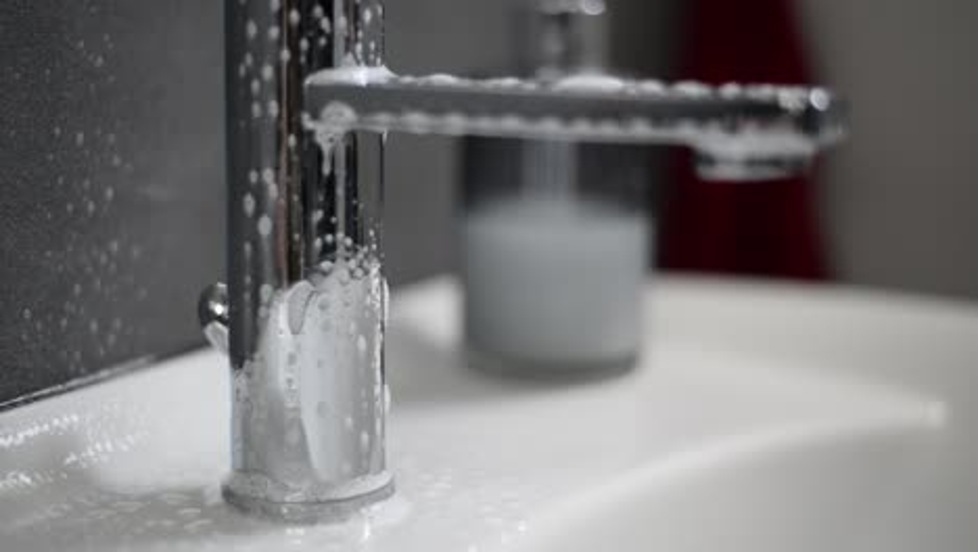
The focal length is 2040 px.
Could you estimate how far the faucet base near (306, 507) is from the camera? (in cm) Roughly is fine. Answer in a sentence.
Measured from the camera, the faucet base near (306, 507) is 58 centimeters away.
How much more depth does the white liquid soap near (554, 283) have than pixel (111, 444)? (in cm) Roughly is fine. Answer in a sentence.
The white liquid soap near (554, 283) is farther from the camera than pixel (111, 444) by 15 centimeters.
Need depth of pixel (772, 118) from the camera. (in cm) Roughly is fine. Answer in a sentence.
From where the picture was taken, pixel (772, 118) is about 53 centimeters away.
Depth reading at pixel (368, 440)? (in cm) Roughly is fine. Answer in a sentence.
Judging by eye, pixel (368, 440) is 58 centimeters from the camera.
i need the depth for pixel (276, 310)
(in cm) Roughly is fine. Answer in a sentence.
Pixel (276, 310) appears at a camera distance of 57 centimeters.
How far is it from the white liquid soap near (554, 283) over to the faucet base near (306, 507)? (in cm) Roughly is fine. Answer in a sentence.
A string stretched from the white liquid soap near (554, 283) to the faucet base near (306, 507) would measure 22 centimeters.
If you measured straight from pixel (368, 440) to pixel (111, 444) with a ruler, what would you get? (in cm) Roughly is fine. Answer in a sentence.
Measured in 3D, the distance from pixel (368, 440) to pixel (111, 444) is 9 centimeters.
